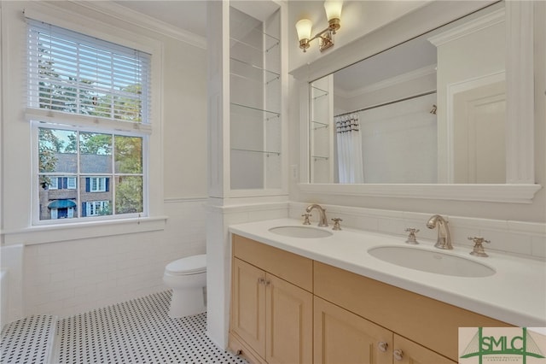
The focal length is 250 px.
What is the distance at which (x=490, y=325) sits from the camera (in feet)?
2.04

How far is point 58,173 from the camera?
206 cm

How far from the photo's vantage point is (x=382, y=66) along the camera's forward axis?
1.44 meters

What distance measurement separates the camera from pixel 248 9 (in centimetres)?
191

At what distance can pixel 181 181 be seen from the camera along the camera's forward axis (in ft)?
8.72

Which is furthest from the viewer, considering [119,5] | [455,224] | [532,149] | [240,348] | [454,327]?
[119,5]

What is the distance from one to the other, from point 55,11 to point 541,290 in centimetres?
327

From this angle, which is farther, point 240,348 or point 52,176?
point 52,176

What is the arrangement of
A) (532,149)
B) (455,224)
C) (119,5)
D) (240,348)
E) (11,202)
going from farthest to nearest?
1. (119,5)
2. (11,202)
3. (240,348)
4. (455,224)
5. (532,149)

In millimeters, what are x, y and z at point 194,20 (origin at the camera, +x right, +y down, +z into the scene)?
(-783, -1603, 2455)

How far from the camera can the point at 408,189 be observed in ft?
4.19

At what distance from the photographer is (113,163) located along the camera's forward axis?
233 cm

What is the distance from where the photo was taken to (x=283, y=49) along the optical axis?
1960 mm

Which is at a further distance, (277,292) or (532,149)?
(277,292)

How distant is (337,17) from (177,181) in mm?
2057

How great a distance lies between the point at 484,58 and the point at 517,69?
0.15 m

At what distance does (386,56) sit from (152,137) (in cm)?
213

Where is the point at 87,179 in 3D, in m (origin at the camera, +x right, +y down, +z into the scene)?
(-1.65, -0.02, 2.20)

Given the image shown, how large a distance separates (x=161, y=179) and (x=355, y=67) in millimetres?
2019

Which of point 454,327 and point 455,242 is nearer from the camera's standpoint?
point 454,327

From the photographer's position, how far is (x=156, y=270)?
2475mm

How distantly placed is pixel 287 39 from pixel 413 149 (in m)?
1.33

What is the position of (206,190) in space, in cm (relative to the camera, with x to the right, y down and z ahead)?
(-76, 10, 282)
